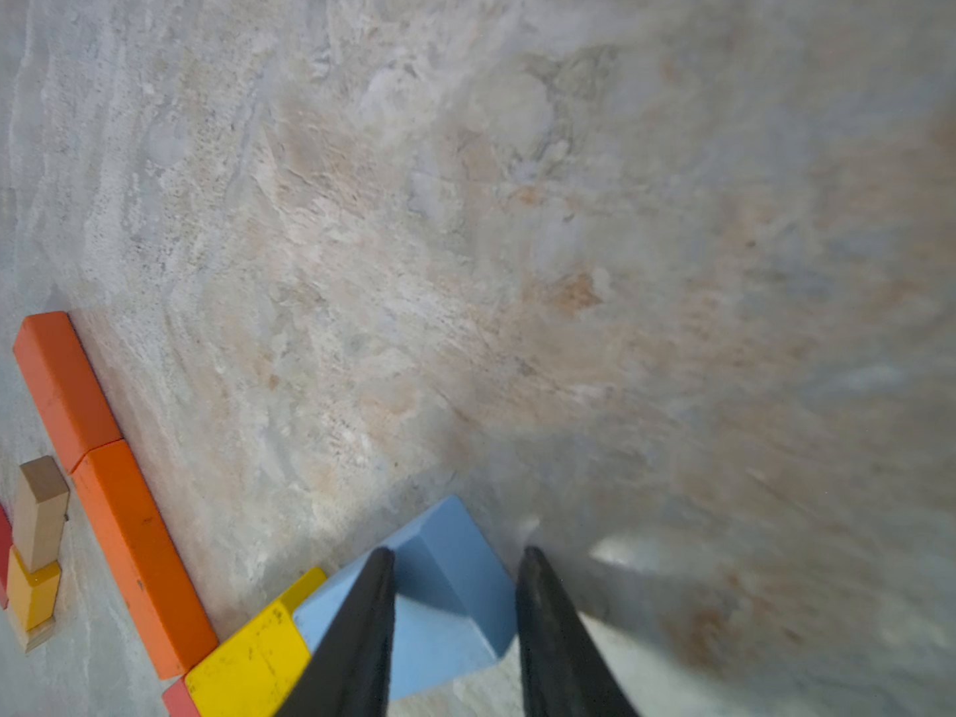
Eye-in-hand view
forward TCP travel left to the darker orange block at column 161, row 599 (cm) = 4.6
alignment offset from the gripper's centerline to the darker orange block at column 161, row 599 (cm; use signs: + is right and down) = [-11.8, 8.1]
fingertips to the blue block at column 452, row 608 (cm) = 0.6
